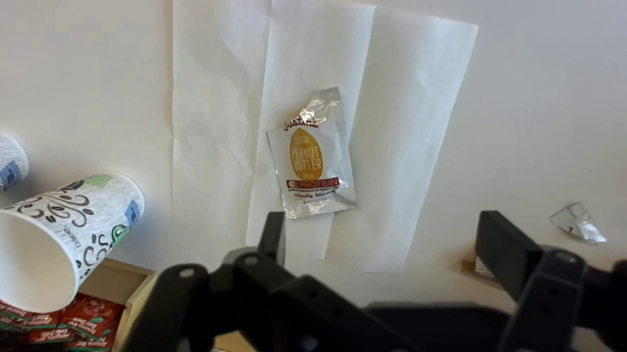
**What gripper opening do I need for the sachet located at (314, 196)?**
7.1 centimetres

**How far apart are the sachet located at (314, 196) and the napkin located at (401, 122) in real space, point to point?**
10.0 centimetres

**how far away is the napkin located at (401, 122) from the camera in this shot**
30.1 centimetres

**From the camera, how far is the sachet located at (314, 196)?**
32.7 centimetres

